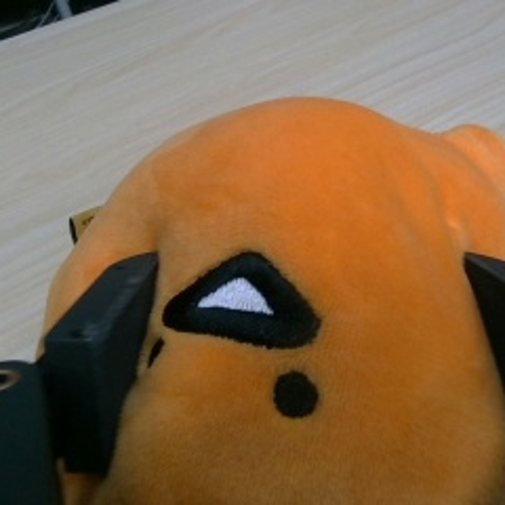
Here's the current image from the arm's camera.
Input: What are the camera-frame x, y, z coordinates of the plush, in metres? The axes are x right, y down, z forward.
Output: (0.007, 0.023, 0.072)
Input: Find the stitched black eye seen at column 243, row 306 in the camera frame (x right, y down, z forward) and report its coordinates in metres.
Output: (-0.004, 0.009, 0.078)
